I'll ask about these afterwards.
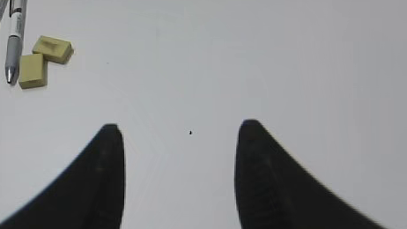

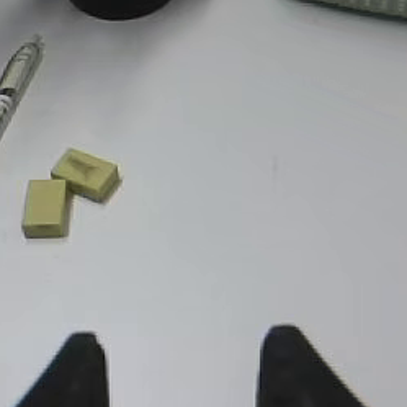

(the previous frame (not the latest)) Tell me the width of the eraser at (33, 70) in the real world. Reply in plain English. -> Approximately 0.9 inches.
